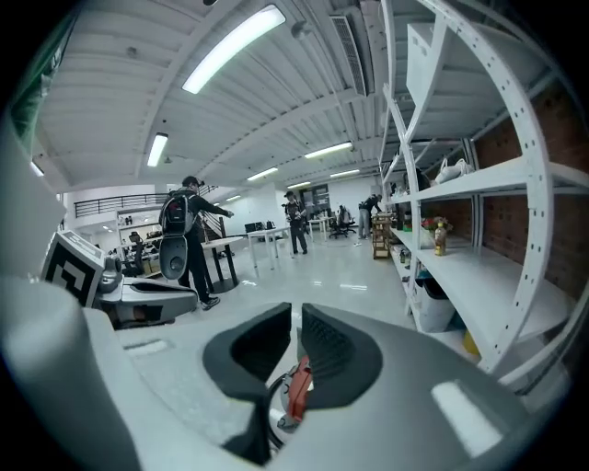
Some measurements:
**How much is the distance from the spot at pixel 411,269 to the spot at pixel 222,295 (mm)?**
Roughly 2280 mm.

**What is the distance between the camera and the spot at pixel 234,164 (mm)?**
Roughly 3844 mm.

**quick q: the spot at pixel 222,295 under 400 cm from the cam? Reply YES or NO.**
YES.

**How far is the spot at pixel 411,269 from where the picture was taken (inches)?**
Roughly 36.0 in.

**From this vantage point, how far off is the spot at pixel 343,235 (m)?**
Roughly 5.345 m.

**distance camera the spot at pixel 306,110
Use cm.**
Roughly 189.4 cm.

